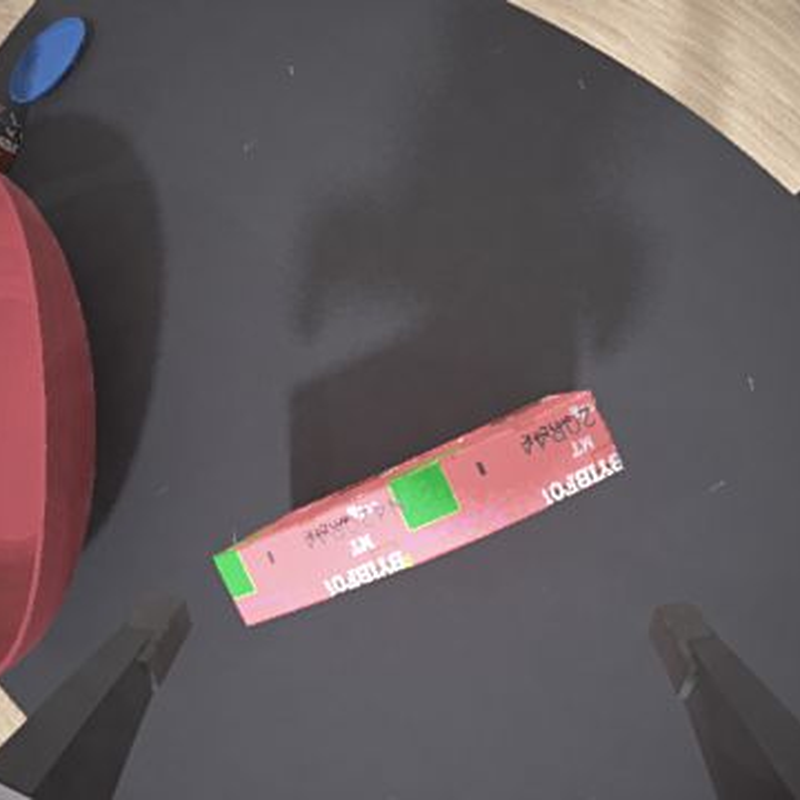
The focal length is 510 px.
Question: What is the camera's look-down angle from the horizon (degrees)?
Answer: 82

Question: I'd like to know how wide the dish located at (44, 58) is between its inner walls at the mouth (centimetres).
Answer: 6.6

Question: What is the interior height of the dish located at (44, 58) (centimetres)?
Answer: 0.8

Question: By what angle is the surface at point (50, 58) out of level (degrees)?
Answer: 0

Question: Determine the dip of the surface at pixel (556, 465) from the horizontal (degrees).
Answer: 0

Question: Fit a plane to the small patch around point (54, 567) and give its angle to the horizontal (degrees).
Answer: 83

